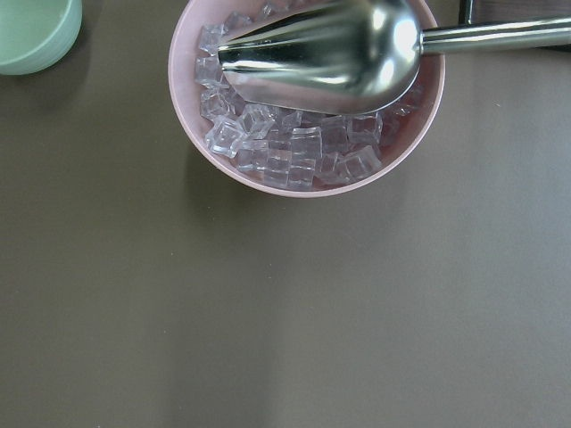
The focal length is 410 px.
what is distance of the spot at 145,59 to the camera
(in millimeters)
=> approximately 407 millimeters
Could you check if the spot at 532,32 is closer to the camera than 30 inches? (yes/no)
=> yes
